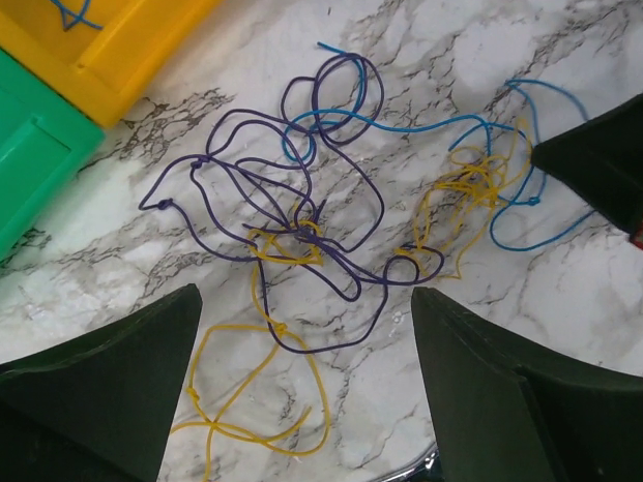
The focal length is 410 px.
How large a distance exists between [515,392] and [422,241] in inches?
7.25

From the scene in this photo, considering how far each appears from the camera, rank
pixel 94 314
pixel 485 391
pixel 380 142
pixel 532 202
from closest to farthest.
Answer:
pixel 485 391, pixel 94 314, pixel 380 142, pixel 532 202

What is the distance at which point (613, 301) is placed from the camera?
0.282 metres

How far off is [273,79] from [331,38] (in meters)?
0.044

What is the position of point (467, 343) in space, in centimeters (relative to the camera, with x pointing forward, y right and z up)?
(9.8, 3.6, -2.5)

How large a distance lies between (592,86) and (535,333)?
178 millimetres

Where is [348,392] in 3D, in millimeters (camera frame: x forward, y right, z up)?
(241, 16, -91)

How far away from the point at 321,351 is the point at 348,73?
0.548 ft

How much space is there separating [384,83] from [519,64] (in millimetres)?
98

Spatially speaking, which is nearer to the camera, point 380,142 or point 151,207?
point 151,207

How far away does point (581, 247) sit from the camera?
0.277 metres

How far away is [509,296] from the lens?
0.265m

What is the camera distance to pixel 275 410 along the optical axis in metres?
0.233

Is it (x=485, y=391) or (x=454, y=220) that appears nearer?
(x=485, y=391)

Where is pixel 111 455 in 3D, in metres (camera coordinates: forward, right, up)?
(0.088, -0.046, -0.047)

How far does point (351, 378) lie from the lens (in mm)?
242

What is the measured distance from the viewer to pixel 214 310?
0.745 feet

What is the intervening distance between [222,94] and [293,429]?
0.197 m

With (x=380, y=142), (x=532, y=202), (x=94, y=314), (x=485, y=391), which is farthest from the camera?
(x=532, y=202)

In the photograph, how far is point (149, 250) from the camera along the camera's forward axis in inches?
8.70

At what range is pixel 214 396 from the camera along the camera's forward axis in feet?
0.741

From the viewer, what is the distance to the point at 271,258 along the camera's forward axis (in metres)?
0.231

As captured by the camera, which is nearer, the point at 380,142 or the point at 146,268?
the point at 146,268
